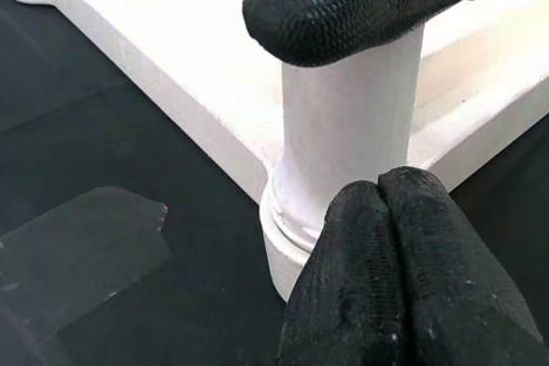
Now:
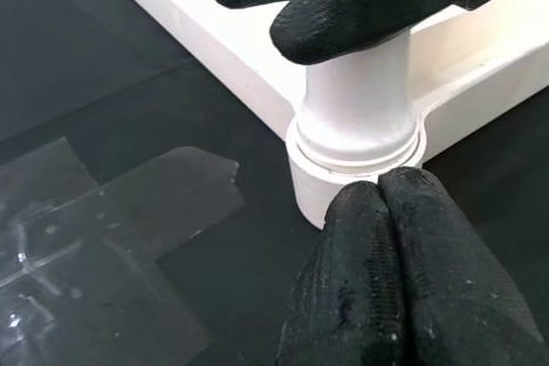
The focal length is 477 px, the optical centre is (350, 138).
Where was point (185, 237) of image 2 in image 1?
[97, 301]
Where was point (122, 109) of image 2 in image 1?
[38, 140]
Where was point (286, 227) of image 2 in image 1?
[217, 286]
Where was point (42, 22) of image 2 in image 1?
out of view
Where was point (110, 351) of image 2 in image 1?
out of view
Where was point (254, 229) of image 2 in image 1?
[180, 289]
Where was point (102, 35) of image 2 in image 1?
[24, 52]
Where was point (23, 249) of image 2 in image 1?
out of view
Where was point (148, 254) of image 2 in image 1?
[49, 323]
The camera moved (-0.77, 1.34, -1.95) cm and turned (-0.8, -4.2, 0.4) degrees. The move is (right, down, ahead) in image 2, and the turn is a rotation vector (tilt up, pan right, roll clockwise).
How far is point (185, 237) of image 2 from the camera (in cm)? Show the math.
Same point in image 1: (97, 301)
Lens distortion: small
Without the rotation = (97, 301) rotated by (0.8, 4.2, -0.4) degrees = (142, 290)
Shift in y = 290 - 237 = 53 px
Pixels from centre = 290 - 138 = 152 px
Depth = (focal length · move down - pixels from centre · move ahead) / shift = (477 · 1.34 - 152 · (-1.95)) / 53 = (639.18 - (-296.4)) / 53 = 935.58 / 53 = 17.7 cm
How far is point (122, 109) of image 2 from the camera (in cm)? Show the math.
Same point in image 1: (38, 140)
Lens distortion: small
Without the rotation = (38, 140) rotated by (0.8, 4.2, -0.4) degrees = (86, 135)
Shift in x = 86 - 122 = -36 px
Pixels from centre = 86 - 350 = -264 px
Depth = (focal length · move right - pixels from centre · move ahead) / shift = (477 · (-0.77) - (-264) · (-1.95)) / (-36) = (-367.29 - 514.8) / (-36) = -882.09 / (-36) = 24.5 cm
